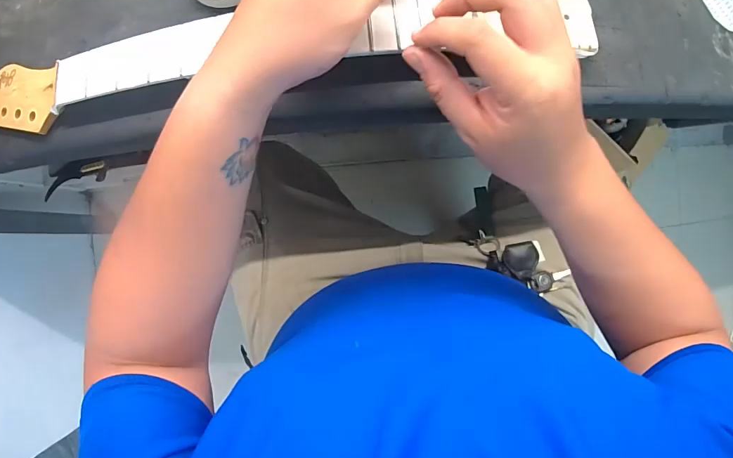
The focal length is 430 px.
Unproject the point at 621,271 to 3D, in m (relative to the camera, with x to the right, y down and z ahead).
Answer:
(0.190, 0.035, 0.282)

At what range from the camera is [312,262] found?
0.540 meters

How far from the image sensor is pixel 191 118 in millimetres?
222

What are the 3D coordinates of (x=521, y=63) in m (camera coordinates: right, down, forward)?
(0.080, -0.085, 0.201)

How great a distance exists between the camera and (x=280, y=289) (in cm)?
54.8

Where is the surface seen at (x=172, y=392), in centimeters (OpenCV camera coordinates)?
(-13.7, 11.7, 26.8)

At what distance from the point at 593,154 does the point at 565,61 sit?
8.7 cm

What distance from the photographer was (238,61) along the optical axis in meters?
0.206

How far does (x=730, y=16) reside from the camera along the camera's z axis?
32.0 cm

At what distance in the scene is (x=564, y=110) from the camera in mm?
219

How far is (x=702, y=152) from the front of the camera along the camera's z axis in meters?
1.075

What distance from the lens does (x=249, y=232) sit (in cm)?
56.6

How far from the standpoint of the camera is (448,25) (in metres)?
0.211
